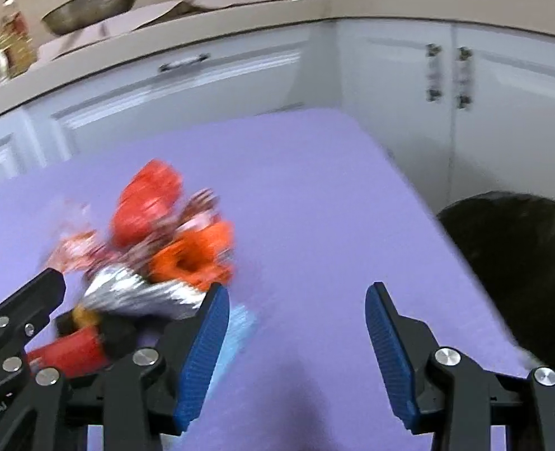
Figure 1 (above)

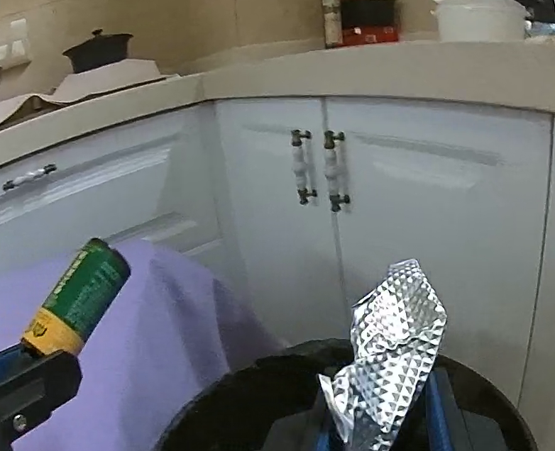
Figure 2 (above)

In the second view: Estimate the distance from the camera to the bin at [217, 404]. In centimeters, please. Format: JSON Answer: {"value_cm": 34.3}
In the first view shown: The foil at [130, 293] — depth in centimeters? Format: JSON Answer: {"value_cm": 16.4}
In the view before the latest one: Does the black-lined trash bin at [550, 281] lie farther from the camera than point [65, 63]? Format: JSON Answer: {"value": false}
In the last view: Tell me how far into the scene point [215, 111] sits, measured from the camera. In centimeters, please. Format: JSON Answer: {"value_cm": 93.0}
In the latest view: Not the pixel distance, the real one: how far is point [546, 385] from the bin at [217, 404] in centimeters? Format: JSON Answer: {"value_cm": 35.6}
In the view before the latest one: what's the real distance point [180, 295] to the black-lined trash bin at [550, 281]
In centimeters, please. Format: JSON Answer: {"value_cm": 40.5}
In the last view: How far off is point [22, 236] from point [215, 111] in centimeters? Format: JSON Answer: {"value_cm": 48.1}
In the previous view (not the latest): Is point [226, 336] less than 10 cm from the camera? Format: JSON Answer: {"value": false}
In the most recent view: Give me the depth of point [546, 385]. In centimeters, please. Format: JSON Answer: {"value_cm": 39.7}
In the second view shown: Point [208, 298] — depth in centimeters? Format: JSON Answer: {"value_cm": 51.5}
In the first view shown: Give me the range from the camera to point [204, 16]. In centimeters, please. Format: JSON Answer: {"value_cm": 66.0}
